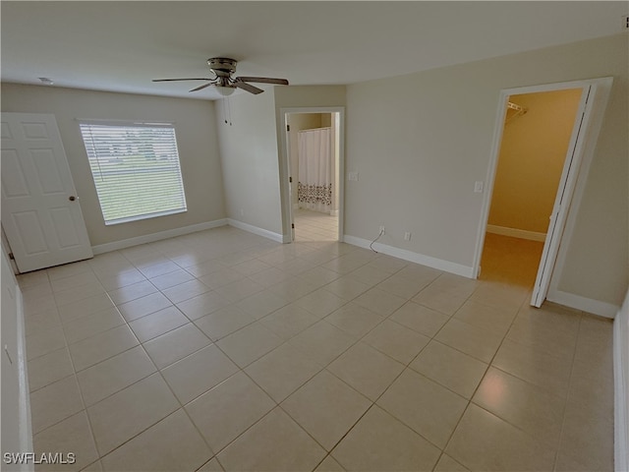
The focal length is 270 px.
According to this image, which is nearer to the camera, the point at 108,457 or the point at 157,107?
the point at 108,457

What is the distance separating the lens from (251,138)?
4.73 metres

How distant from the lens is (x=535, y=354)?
219cm

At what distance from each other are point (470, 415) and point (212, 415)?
1.63m

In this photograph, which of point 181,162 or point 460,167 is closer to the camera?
point 460,167

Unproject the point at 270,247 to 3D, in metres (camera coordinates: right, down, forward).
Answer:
(-0.74, 0.19, 4.61)

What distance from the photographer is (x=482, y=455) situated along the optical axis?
1497 millimetres

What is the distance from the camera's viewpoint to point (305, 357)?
7.23ft

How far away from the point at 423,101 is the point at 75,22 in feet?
10.8

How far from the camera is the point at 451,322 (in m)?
2.60

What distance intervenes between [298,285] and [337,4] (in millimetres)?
2641

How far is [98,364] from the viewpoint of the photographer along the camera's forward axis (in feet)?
7.13

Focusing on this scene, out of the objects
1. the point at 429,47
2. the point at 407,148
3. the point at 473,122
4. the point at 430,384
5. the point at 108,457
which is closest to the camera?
the point at 108,457

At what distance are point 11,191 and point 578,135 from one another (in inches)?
249

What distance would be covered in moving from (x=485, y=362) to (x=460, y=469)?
92 centimetres

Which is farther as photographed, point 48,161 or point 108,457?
point 48,161

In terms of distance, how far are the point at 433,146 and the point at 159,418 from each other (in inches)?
146

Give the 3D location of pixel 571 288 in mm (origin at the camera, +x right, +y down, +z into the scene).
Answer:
(2619, 536, 2779)

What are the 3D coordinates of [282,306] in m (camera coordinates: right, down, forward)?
(-0.34, 0.75, 2.91)

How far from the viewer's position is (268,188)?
4695 mm

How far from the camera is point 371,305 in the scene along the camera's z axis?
2.89 meters

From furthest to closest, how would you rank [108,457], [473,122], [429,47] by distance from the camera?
[473,122]
[429,47]
[108,457]

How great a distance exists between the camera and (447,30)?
2.07m
